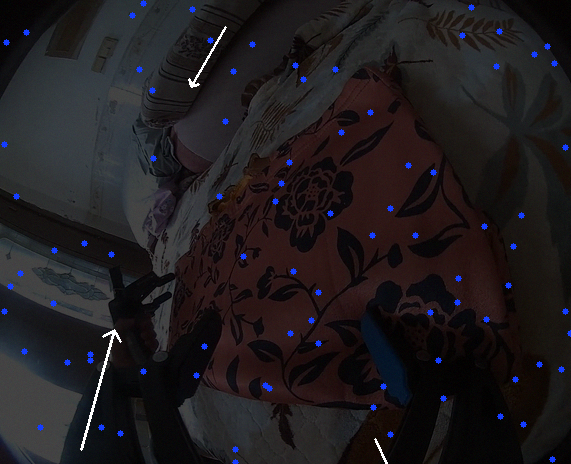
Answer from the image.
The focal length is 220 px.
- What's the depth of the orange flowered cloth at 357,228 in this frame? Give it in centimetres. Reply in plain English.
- That's 11.7 cm.
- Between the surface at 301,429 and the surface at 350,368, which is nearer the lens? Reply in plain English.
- Should be the surface at 350,368.
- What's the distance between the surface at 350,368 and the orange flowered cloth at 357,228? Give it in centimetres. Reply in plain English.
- About 7.3 cm.
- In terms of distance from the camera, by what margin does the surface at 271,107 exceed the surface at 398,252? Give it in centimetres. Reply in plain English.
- Approximately 25.7 cm.
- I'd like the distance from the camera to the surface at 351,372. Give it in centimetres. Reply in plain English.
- It's about 9.1 cm away.
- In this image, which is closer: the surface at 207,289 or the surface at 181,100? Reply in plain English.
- The surface at 207,289, I think.
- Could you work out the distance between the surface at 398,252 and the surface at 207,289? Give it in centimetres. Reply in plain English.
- approx 23.5 cm
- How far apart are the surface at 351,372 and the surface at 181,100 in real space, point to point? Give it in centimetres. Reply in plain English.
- Straight line: 63.3 cm.
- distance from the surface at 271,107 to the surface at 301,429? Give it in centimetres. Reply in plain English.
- approx 46.2 cm
